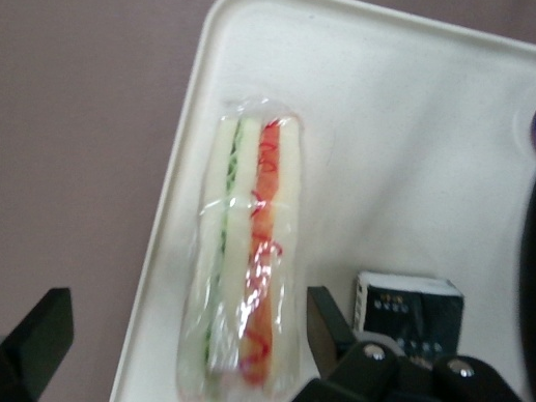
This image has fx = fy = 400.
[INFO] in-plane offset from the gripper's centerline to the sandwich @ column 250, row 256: 25 mm right, 2 mm up
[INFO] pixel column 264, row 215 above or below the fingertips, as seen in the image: above
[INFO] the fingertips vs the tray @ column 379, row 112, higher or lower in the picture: lower
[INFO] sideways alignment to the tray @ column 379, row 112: 105 mm right
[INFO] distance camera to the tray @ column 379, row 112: 237 mm
